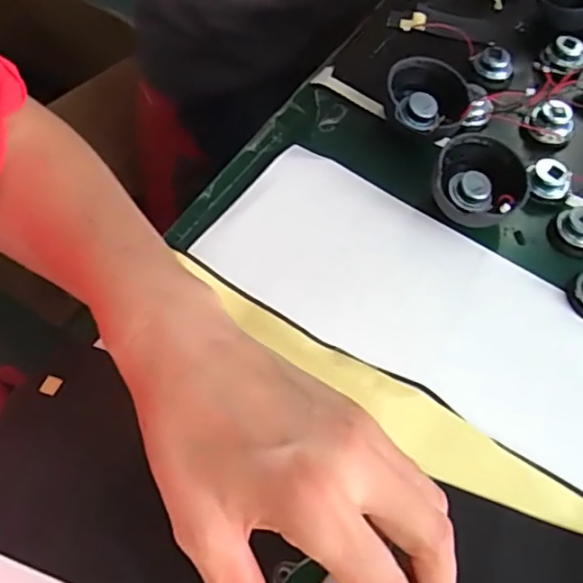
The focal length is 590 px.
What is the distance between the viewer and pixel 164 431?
0.213m

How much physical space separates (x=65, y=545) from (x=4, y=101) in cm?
22.4

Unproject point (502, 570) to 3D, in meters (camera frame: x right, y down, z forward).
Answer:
(0.102, 0.136, 0.278)

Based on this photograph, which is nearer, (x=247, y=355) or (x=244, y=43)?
(x=247, y=355)

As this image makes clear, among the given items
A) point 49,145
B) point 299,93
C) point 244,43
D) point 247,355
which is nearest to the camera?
point 247,355

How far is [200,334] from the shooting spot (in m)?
0.231

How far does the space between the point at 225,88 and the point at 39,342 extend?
0.425 metres

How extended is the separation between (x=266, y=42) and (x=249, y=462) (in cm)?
53.5

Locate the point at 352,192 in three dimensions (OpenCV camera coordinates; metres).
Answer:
(0.042, -0.067, 0.401)

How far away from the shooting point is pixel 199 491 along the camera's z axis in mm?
209

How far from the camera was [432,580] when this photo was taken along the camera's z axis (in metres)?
0.217

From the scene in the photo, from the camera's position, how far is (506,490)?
0.298 meters

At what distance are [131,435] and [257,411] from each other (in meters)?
0.131

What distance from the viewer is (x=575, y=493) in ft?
0.979

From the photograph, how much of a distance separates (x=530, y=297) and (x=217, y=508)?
0.815ft

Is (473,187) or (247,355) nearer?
(247,355)

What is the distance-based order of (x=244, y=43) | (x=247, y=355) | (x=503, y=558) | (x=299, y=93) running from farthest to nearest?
1. (x=244, y=43)
2. (x=299, y=93)
3. (x=503, y=558)
4. (x=247, y=355)

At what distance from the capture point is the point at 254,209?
0.392m

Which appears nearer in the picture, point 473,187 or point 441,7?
point 473,187

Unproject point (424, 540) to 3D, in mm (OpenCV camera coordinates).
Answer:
(49, 91, 211)

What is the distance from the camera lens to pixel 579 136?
46.5cm

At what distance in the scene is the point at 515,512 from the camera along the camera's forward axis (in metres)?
0.292

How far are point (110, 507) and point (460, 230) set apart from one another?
0.265m
